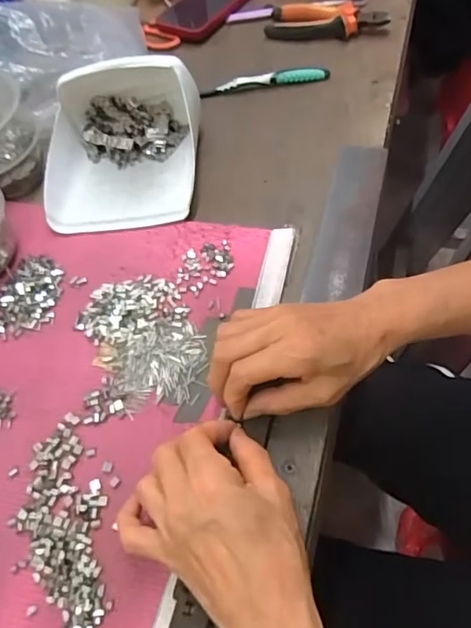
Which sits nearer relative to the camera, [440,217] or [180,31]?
[180,31]

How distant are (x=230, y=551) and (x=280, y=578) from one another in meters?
0.029

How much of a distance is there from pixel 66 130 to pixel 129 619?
0.465 metres

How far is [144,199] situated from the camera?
0.526 m

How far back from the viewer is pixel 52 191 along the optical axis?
527mm

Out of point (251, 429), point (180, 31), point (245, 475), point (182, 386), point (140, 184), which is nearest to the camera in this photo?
point (245, 475)

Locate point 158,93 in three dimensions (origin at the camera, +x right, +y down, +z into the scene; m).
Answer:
(-0.086, -0.248, 0.572)

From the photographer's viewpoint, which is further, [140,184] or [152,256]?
[140,184]

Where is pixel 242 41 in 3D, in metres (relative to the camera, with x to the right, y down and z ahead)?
(0.009, -0.355, 0.654)

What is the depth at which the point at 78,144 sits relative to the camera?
0.574m

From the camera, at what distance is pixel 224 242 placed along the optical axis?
1.562ft

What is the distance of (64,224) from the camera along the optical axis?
0.519m

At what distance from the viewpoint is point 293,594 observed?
276 mm

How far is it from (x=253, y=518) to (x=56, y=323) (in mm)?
262

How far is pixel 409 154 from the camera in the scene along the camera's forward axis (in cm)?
156.8

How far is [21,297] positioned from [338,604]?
40.4cm

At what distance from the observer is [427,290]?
36.8 centimetres

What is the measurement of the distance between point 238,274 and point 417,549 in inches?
23.53

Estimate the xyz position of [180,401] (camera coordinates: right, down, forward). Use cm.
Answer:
(-4.1, 6.4, 41.0)

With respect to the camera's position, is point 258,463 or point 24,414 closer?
point 258,463

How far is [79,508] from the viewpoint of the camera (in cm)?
38.1

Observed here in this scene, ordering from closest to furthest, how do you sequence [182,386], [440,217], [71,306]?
[182,386]
[71,306]
[440,217]

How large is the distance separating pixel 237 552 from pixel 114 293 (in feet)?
0.835
